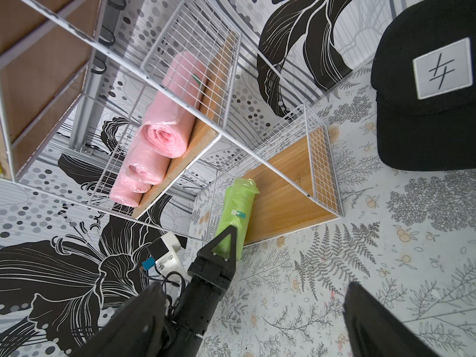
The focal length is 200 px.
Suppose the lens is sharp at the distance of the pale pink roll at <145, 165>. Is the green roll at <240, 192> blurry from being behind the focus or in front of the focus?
Behind the focus.
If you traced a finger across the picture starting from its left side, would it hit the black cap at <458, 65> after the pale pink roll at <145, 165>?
Yes.
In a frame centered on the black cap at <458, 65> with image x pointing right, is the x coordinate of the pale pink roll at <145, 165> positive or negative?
Negative.
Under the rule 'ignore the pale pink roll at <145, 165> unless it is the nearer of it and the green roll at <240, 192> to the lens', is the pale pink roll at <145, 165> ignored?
No.
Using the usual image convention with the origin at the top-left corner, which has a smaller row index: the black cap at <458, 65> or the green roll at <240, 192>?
The black cap.
